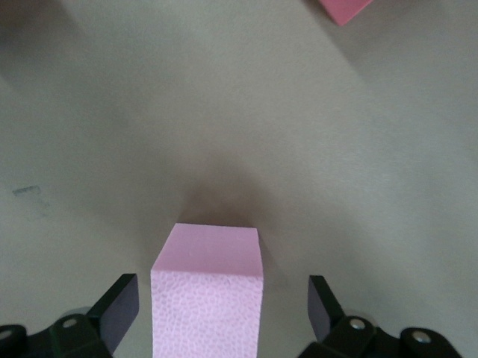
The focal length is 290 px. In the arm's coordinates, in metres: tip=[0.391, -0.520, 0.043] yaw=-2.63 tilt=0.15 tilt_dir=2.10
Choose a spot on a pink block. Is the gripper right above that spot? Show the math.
Pink block: at (209, 291)
Where the gripper would land: (223, 291)
Gap right in the picture ≈ -0.006 m
Gap up in the picture ≈ 0.009 m
Picture right, in the arm's axes = (cos(yaw), sin(yaw)) = (cos(-2.63), sin(-2.63)) = (-0.872, -0.490)
Picture up, in the arm's axes = (-sin(yaw), cos(yaw)) = (0.490, -0.872)
Move = gap right * picture right + gap up * picture up = -0.006 * (-0.872, -0.490) + 0.009 * (0.490, -0.872) = (0.010, -0.005) m
New position = tip + move = (0.391, -0.520) + (0.010, -0.005) = (0.401, -0.525) m
Length of the move = sqrt(0.010^2 + (-0.005)^2) = 0.011 m
Lined up (within 0.02 m)? 0.011 < 0.02, so yes
